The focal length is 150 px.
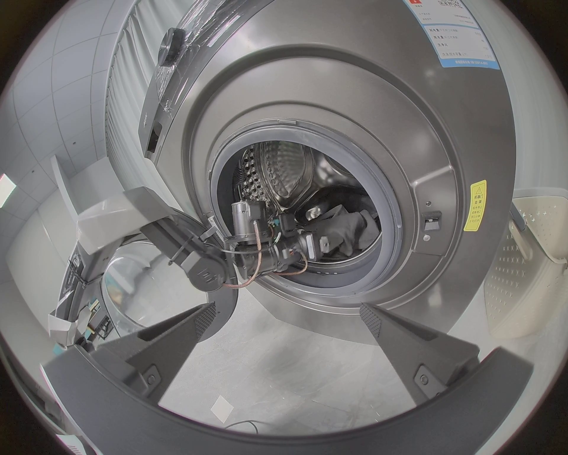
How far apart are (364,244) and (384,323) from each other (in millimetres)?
255

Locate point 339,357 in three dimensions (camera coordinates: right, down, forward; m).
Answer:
(0.179, 0.423, 0.390)

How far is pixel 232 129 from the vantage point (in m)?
0.167

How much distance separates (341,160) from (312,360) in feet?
1.938

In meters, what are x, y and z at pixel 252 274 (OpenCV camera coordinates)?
(-0.048, 0.071, 0.225)

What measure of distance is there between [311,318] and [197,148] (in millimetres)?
507

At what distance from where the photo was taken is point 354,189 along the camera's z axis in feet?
1.365

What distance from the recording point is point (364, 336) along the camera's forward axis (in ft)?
1.148

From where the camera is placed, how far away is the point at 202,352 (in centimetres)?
60.1

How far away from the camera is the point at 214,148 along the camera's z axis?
0.200 m

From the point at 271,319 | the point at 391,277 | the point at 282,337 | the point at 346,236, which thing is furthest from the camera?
the point at 271,319

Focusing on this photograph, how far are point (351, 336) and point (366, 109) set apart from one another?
532mm

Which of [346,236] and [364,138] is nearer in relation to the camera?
[364,138]

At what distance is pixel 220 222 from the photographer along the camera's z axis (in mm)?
311

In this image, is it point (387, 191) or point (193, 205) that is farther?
point (193, 205)

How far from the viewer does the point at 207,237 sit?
1.072 feet

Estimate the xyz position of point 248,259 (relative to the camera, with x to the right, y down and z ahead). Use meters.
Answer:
(-0.053, 0.047, 0.221)

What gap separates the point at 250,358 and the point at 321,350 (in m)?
0.296

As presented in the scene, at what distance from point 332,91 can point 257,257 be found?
0.719 feet

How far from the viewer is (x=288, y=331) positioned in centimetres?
55.5

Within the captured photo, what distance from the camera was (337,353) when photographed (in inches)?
15.87

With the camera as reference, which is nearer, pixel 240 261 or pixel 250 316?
pixel 240 261

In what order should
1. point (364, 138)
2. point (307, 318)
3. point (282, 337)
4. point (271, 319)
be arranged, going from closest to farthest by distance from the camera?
point (364, 138) → point (307, 318) → point (282, 337) → point (271, 319)
